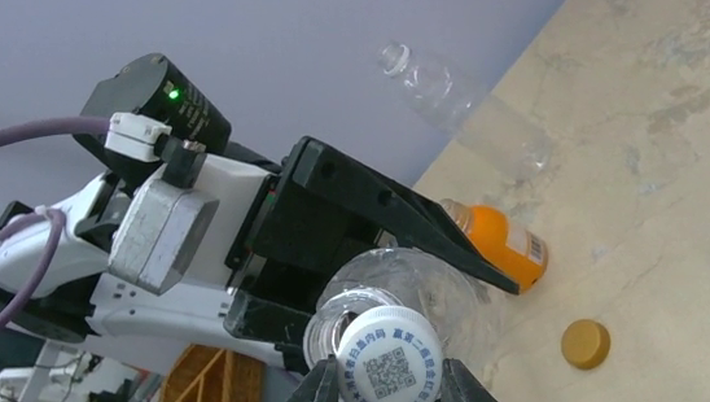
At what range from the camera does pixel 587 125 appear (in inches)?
22.32

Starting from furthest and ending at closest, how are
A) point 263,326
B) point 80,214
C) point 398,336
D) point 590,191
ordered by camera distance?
point 590,191 > point 80,214 > point 263,326 > point 398,336

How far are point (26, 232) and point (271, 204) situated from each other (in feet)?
1.08

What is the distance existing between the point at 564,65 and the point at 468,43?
0.481ft

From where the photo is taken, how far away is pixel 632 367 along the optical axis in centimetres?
40.2

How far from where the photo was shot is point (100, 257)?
433 mm

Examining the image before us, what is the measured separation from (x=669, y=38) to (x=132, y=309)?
58.4 cm

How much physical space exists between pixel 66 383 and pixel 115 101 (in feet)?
5.30

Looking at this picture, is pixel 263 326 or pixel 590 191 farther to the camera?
pixel 590 191

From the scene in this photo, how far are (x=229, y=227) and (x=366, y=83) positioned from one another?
0.52m

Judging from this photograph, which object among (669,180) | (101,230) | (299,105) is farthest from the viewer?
(299,105)

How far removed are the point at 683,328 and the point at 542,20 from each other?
492mm

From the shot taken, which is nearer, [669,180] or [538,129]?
[669,180]

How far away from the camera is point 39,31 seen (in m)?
0.68

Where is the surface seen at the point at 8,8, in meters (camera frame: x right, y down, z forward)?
(-0.383, -0.213, 0.664)

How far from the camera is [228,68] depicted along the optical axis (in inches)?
28.67

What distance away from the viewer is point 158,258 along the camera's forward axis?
22.4cm

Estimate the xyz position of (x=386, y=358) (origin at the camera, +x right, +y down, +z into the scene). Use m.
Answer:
(0.008, 0.039, 0.139)

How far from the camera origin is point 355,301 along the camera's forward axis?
17.1cm

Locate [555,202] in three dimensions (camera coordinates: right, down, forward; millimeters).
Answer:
(203, 2, 555)

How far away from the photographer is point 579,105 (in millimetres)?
592

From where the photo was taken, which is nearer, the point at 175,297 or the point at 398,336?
the point at 398,336

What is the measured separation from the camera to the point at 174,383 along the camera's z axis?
1117mm
